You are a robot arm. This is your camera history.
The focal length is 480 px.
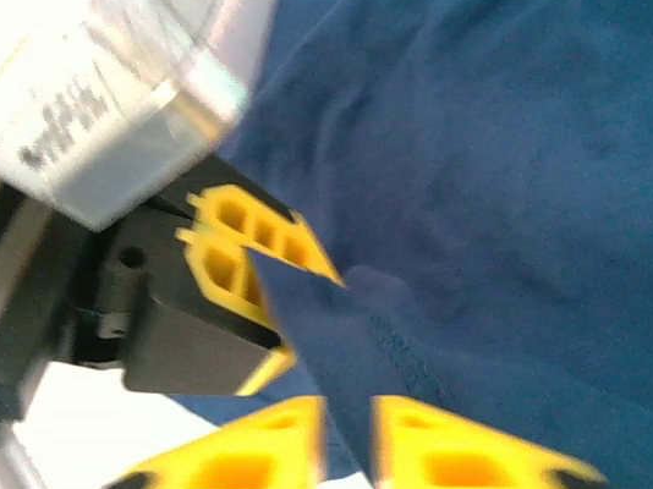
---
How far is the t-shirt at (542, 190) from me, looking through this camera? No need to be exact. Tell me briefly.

204 mm, roughly.

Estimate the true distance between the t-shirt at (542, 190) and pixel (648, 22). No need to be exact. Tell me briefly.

About 84 mm apart.

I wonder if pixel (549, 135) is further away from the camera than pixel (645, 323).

Yes.

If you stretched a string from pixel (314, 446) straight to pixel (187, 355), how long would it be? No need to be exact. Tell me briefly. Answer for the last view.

Best guess: 60 mm.

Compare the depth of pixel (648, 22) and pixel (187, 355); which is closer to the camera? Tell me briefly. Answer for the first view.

Pixel (187, 355) is closer.

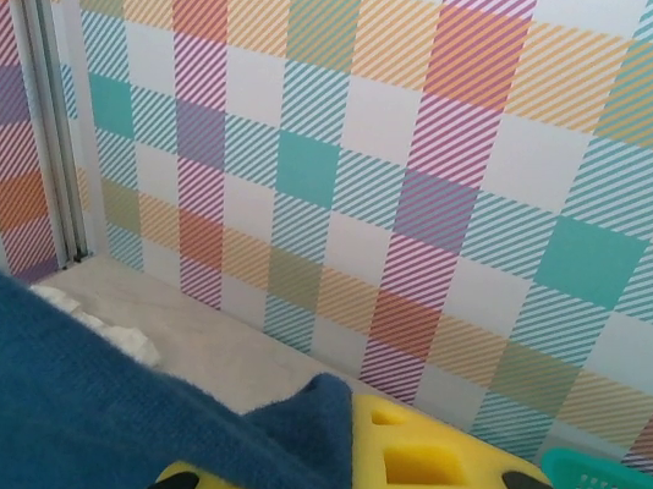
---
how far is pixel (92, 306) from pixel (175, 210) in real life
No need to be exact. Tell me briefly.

Close to 208 mm.

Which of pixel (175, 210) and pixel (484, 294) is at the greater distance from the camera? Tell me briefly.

Pixel (175, 210), I'd say.

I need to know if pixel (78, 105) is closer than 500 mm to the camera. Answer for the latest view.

No.

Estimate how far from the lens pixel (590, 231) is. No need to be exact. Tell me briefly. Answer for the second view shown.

Approximately 490 mm.

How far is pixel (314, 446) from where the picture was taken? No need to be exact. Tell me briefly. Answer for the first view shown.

I'd say 80 mm.

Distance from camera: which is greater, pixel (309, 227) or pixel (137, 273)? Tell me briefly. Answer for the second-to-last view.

That's pixel (309, 227).

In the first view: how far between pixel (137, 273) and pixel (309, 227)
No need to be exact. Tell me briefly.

Best guess: 144 mm.

